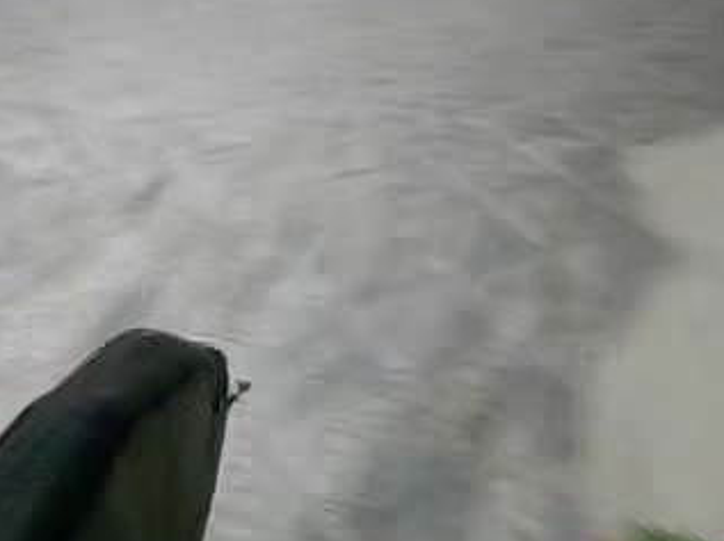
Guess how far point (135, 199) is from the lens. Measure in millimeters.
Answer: around 815 mm
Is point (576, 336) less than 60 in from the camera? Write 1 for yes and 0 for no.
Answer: 1
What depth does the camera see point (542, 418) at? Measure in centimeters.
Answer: around 57.1 cm
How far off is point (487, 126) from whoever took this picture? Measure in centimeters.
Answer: around 92.4 cm
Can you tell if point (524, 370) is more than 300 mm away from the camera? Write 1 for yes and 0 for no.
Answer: 1
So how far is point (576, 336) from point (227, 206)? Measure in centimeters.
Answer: around 32.5 cm
